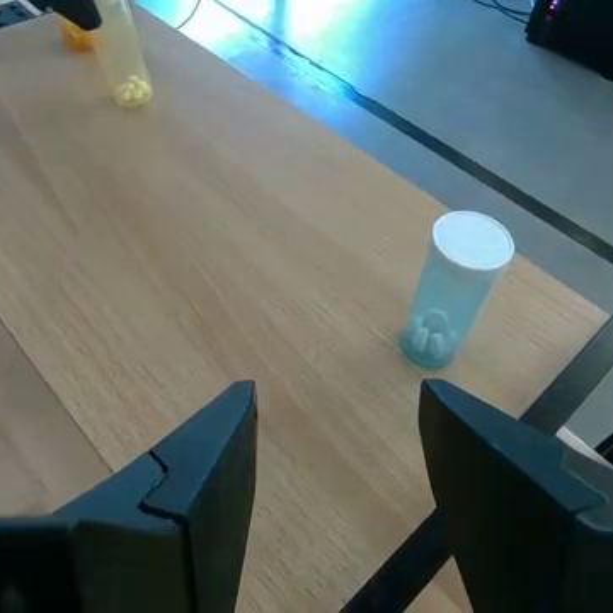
Question: More than 4 cm wide: is that true of the pale bluish bottle at [472, 249]? Return a boolean.
Answer: false

Question: So how far away from us is the pale bluish bottle at [472, 249] in this picture (centimetres)? Reply in plain English.
Answer: Roughly 17.4 cm.

